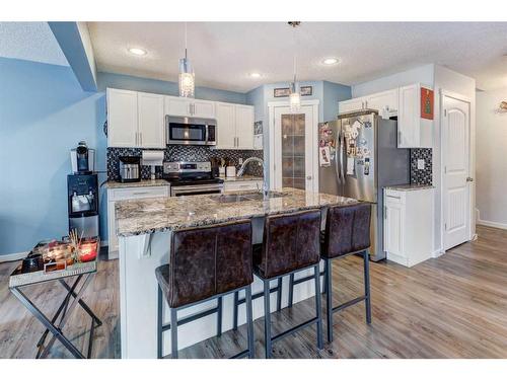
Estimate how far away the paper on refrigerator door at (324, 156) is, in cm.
403.5
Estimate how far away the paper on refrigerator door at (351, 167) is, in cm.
360.4
